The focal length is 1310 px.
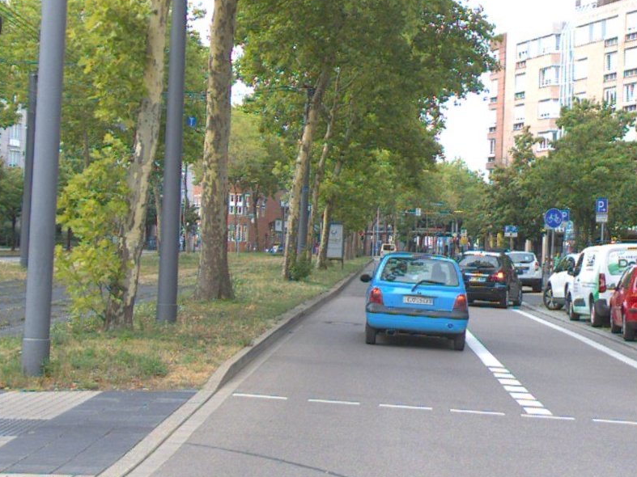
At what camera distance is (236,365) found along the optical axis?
14.7m

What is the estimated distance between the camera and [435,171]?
75.0 m

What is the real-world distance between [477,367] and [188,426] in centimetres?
751

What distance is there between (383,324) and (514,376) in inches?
124

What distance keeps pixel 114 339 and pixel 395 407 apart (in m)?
4.48

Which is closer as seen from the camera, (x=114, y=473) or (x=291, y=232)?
(x=114, y=473)

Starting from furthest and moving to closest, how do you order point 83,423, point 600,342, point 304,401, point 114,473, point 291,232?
point 291,232 → point 600,342 → point 304,401 → point 83,423 → point 114,473

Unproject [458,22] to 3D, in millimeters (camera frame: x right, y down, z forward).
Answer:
(4882, -7183, 45215)

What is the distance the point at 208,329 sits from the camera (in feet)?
63.8

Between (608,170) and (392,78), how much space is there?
10.8 metres

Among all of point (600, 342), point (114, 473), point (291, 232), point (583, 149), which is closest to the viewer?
point (114, 473)

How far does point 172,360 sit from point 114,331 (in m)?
2.02

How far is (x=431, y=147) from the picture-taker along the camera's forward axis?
243ft

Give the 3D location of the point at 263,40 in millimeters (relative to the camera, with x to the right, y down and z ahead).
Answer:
(-1919, -6676, 46209)

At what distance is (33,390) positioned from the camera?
13.1 metres

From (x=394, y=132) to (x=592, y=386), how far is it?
57.6 m

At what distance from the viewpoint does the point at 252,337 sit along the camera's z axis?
1837 cm

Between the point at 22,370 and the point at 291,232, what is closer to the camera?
the point at 22,370

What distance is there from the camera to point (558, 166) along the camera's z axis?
5420cm

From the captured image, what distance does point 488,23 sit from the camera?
44.7 meters

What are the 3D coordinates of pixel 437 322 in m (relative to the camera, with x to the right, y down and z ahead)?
(1.76, 1.18, 19.22)

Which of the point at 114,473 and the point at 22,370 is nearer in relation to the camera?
the point at 114,473

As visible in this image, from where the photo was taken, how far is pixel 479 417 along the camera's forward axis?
12.2 m
